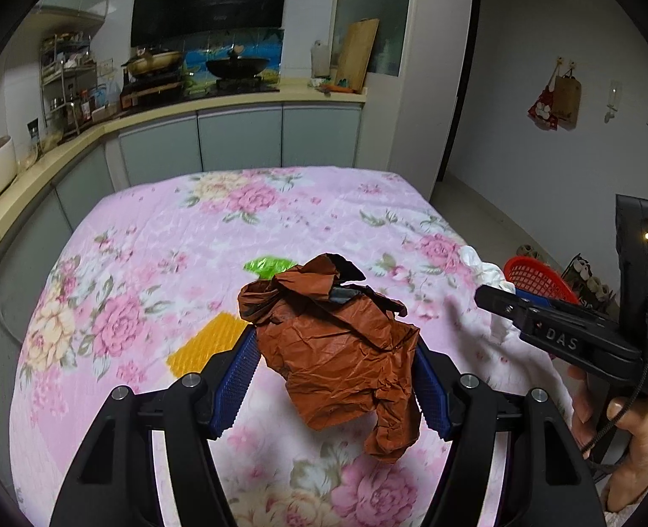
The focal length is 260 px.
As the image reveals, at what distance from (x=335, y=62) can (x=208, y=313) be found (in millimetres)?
1571

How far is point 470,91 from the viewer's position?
1673 mm

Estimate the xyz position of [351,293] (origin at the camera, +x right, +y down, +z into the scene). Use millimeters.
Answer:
(10, 12, 98)

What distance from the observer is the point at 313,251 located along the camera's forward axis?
31.6 centimetres

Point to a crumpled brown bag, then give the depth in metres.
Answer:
(341,365), 0.092 metres

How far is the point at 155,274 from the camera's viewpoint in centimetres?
26.2

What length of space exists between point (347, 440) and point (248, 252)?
232 mm

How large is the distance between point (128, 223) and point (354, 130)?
1.093 m

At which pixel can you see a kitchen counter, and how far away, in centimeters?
(227, 98), 84.2 centimeters

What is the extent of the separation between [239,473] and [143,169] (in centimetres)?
116.6

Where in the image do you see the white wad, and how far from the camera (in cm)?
[485, 276], 17.9 cm

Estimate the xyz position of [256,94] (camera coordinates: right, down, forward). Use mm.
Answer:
(-274, -685, 874)

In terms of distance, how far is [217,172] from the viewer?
1.460 ft

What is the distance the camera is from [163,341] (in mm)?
208

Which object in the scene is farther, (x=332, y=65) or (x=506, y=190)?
(x=506, y=190)

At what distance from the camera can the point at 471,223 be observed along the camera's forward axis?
1.754 metres

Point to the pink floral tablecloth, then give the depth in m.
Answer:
(253, 225), 0.343 m

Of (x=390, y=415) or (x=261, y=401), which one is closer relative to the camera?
(x=390, y=415)

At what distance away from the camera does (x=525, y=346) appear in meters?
0.221

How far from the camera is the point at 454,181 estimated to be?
7.310 ft

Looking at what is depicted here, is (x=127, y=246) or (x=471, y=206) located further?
(x=471, y=206)
